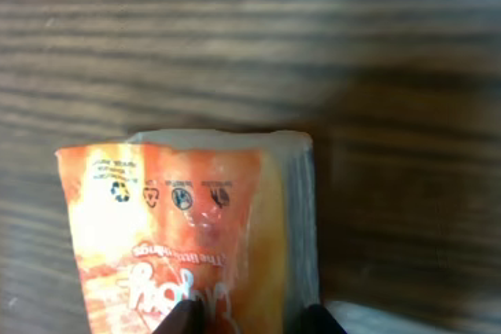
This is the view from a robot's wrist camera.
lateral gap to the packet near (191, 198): left 0.012m
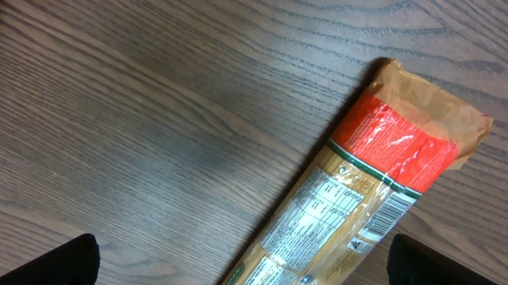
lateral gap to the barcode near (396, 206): right 0.117m
